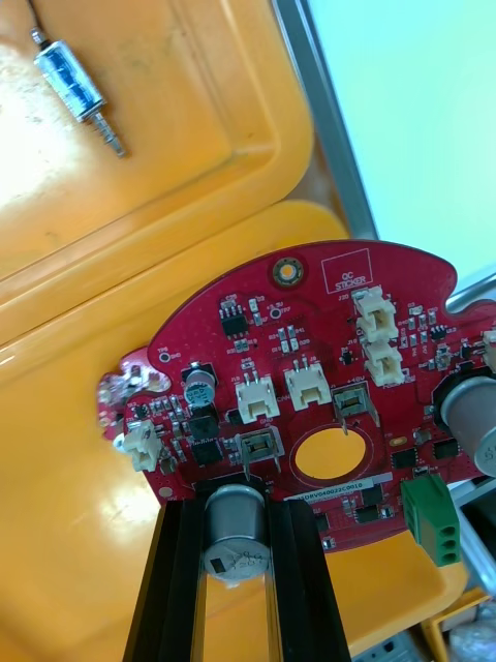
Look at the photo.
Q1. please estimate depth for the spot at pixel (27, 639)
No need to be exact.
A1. 0.31 metres

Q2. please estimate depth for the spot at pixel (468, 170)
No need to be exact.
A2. 0.24 metres

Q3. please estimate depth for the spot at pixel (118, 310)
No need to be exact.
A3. 0.17 metres

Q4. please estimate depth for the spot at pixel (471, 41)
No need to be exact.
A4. 0.22 metres

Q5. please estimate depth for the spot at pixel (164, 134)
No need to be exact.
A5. 0.21 metres

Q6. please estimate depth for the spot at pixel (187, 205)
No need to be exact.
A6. 0.16 metres

